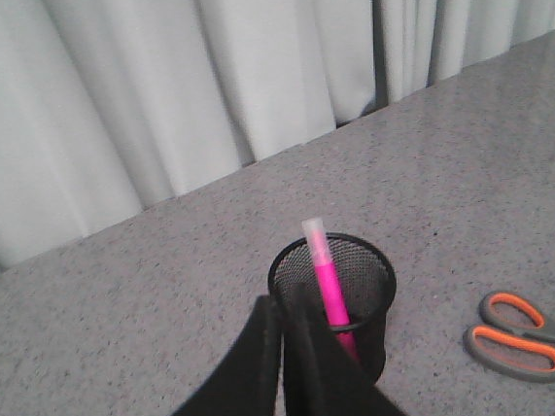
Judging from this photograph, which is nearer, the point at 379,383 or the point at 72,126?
the point at 379,383

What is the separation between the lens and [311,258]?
14.28 inches

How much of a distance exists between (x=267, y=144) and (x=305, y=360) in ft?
1.78

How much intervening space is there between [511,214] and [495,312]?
0.464 feet

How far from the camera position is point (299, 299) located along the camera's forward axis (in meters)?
0.11

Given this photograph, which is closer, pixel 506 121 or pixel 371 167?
pixel 371 167

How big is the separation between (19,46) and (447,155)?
18.43 inches

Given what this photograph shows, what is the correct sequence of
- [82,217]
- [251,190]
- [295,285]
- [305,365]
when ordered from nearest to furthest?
[305,365], [295,285], [82,217], [251,190]

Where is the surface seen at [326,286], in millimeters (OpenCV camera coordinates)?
(35, 56, 343)

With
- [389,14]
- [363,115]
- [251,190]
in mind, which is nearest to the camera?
[251,190]

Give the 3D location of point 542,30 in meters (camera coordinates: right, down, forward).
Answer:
(0.465, -0.311, 0.833)

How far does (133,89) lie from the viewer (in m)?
0.49

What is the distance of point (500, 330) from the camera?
396mm

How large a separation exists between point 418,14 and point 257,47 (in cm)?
27.8

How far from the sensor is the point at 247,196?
0.56 meters

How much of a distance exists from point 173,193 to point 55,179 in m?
0.14

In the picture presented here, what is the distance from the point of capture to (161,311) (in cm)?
44.8

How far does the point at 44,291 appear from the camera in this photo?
480 mm

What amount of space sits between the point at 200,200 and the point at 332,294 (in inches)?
10.64

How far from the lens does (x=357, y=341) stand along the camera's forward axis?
33.0cm

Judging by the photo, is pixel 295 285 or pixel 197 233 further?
pixel 197 233

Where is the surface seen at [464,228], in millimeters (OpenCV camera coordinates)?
(192, 21, 492)

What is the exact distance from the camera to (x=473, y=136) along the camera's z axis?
2.018ft
